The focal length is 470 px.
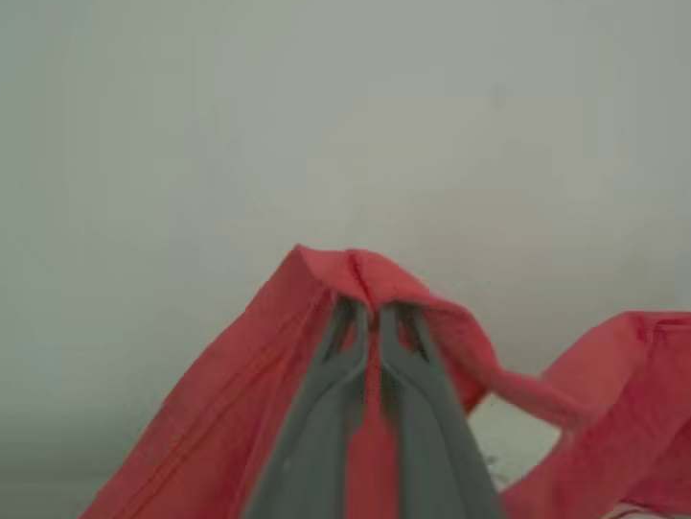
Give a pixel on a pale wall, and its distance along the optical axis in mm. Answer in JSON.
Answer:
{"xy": [233, 105], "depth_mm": 287}

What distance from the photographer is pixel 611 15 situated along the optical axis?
0.284 meters

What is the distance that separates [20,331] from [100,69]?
207 mm

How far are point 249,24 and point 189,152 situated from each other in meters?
0.086

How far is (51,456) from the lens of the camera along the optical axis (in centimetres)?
42.3

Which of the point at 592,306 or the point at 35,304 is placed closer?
the point at 35,304

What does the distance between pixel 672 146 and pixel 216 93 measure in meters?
0.329

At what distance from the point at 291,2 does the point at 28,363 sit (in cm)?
32.6

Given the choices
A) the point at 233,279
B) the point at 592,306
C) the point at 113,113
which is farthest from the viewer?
the point at 592,306

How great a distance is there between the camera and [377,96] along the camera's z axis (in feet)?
0.963

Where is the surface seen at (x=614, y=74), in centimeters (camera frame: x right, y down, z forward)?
(18.2, -12.6, 30.4)

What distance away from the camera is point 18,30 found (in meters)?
0.251

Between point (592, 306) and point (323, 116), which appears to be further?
point (592, 306)

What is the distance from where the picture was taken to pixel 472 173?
0.329 metres

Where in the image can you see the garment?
[675, 411]

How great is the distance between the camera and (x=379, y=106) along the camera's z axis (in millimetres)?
297

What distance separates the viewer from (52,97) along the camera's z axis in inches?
10.68

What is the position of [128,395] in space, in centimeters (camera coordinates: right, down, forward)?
(-17.9, 11.2, 39.6)

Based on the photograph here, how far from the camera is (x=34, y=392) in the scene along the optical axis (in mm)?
382
